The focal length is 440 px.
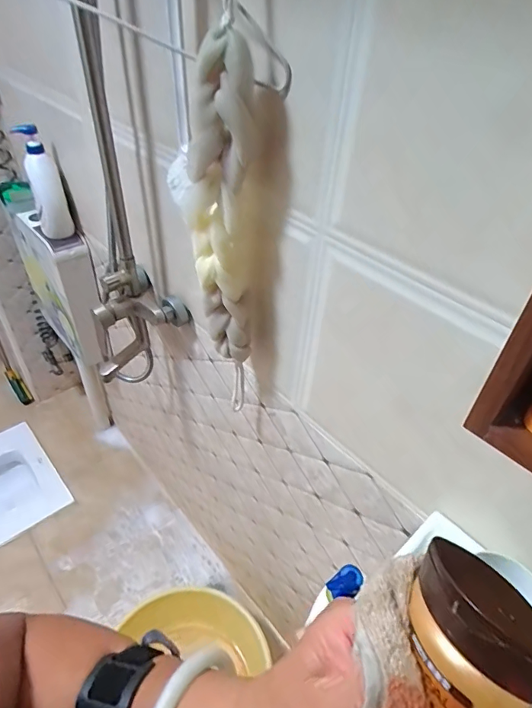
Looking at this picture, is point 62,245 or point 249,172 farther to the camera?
point 62,245

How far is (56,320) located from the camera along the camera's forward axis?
65.69 inches

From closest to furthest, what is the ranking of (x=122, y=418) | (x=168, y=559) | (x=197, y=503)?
1. (x=197, y=503)
2. (x=168, y=559)
3. (x=122, y=418)

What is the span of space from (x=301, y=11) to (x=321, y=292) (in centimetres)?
27.0

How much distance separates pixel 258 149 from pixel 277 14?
123mm

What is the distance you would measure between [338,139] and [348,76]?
5.2 cm

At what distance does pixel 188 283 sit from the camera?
2.931ft

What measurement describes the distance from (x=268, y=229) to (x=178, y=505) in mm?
1218

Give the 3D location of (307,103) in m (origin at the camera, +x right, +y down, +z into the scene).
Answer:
(0.040, -0.241, 0.426)

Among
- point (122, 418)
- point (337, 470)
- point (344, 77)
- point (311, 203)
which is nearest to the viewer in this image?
point (344, 77)

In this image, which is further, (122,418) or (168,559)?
(122,418)

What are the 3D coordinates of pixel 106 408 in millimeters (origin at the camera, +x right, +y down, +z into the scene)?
(-692, 236, 1920)

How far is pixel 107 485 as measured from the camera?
5.690 ft

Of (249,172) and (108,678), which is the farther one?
(249,172)

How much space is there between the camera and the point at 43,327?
78.45 inches

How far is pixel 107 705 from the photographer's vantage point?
0.24 meters

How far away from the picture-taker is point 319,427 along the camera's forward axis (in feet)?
2.11

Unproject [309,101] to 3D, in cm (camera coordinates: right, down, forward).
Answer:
(4.2, -24.1, 42.3)

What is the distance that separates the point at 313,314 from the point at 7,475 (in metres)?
1.73

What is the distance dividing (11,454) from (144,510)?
28.33 inches

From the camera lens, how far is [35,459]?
5.862 ft

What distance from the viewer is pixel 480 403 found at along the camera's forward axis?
0.904 feet

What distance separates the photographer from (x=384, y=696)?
0.470 feet
